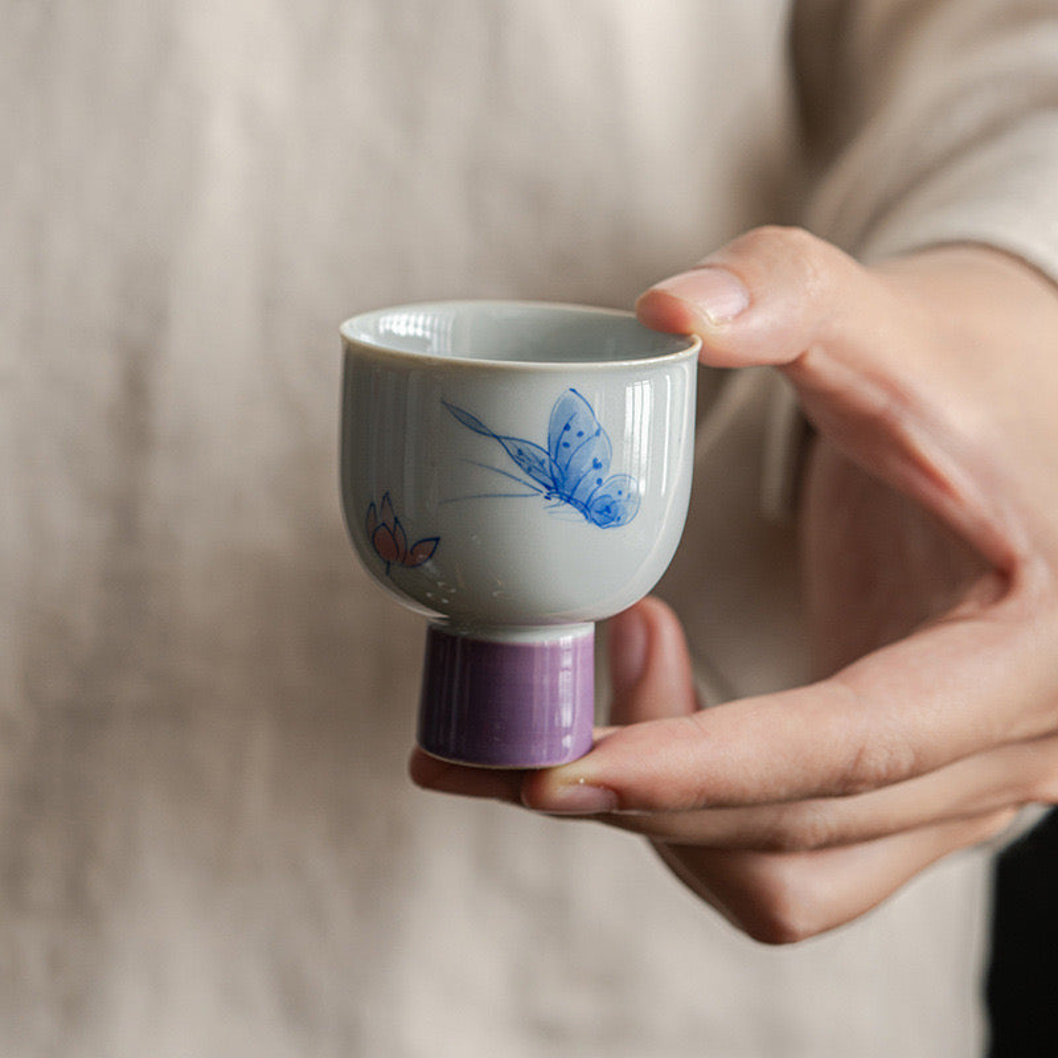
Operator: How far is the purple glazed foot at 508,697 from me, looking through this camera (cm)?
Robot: 33.0
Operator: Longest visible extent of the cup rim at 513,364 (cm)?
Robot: 6.1
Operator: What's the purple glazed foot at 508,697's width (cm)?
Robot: 3.2
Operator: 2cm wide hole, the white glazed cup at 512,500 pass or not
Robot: Nope.
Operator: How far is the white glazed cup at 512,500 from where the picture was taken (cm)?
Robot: 30.4
